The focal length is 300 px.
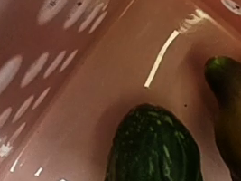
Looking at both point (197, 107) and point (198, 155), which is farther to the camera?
point (197, 107)

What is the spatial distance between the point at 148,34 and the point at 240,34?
1.37 inches

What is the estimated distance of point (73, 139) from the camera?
0.12 metres

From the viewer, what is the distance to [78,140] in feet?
0.39

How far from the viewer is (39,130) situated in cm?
11.7

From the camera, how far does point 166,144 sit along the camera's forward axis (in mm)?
83

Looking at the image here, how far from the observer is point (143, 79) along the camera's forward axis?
113 millimetres

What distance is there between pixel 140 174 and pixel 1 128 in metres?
0.04

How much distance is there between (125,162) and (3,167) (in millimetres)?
57

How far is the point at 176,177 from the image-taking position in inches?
3.15

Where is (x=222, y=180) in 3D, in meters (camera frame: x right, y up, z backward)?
(0.042, -0.039, -0.121)

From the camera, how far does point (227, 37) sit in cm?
11.0

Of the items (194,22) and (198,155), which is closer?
(198,155)

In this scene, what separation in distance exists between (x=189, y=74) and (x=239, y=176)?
0.140 ft

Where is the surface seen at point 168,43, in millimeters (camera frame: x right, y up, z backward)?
(18, 17, -110)

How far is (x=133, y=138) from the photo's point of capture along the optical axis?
86 mm

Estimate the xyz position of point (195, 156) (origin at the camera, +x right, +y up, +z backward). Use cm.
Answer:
(2.2, -1.9, -8.6)

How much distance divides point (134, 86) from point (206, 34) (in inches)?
1.31

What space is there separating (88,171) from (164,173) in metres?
0.05

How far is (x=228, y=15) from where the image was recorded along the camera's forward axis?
0.10 metres

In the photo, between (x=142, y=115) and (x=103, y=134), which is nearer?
(x=142, y=115)
